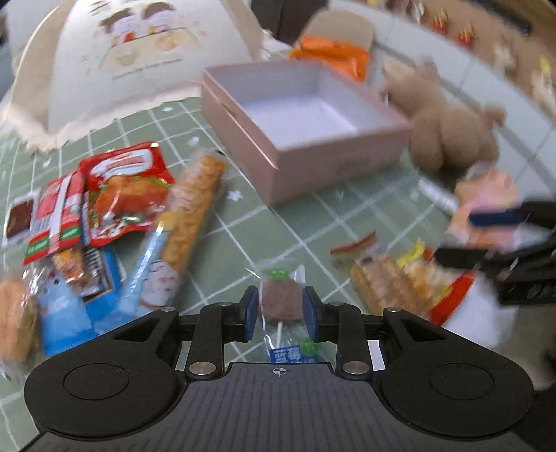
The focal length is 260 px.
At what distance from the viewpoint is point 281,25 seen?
1387 mm

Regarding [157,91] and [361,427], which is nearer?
[361,427]

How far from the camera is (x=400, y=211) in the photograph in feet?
0.88

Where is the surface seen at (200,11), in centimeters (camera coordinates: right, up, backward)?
(-13.3, 36.8, -30.9)

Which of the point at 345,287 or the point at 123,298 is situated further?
the point at 345,287

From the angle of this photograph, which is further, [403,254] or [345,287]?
[403,254]

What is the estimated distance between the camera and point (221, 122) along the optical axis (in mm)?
268

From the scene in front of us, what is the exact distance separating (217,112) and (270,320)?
228 millimetres

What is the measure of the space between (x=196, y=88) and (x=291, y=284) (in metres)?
0.34

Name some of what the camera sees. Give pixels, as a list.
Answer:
- clear wrapper (280, 299)

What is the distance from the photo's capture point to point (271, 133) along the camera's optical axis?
0.31m

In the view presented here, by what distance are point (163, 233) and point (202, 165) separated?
7.9 centimetres

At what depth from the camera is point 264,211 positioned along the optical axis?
238 mm

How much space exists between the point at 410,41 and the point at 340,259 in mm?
1176

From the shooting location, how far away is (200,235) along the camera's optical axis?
0.21 m

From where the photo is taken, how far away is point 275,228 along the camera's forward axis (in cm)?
22.9

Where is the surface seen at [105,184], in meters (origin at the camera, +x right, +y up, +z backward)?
(-0.167, 0.043, -0.207)

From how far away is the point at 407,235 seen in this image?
0.25 metres
